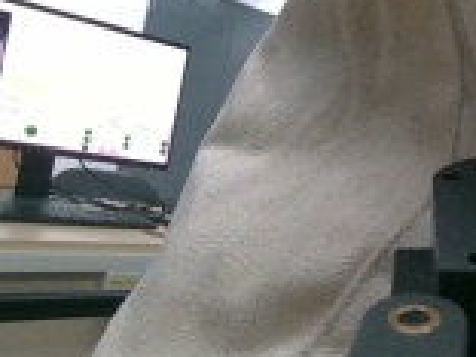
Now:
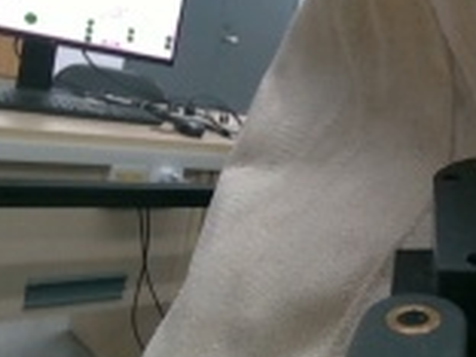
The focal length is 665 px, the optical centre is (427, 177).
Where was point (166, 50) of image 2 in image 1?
[160, 154]
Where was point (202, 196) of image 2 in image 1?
hidden
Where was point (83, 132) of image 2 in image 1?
[79, 240]
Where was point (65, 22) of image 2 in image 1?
[64, 133]
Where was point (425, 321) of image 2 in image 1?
on the gripper
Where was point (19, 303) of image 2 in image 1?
out of view
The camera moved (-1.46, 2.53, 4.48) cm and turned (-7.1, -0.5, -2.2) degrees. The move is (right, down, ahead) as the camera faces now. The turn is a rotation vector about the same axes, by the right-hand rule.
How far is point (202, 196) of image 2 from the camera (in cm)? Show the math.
Match in image 1: hidden, so can't triangulate
Depth ~ 125.9 cm
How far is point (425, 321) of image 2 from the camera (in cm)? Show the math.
Match in image 1: it moves with the camera, so can't triangulate
Depth ~ 7.3 cm
